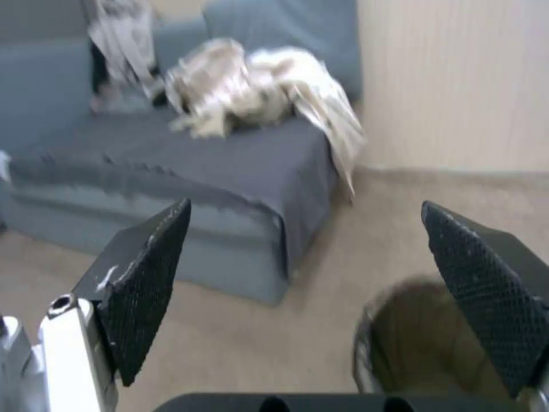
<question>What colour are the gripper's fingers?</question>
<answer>Black</answer>
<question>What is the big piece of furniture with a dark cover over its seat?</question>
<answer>It is a sofa.</answer>
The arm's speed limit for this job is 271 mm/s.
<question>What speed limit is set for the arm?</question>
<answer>271 mm/s</answer>
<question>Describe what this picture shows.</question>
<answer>A robot gripper's view of a room with crumpled fabric on a blue-grey sofa and an open bin-like container on the floor.</answer>
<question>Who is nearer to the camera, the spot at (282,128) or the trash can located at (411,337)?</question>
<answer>the trash can located at (411,337)</answer>
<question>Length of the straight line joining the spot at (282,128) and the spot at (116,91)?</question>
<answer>about 98.8 cm</answer>
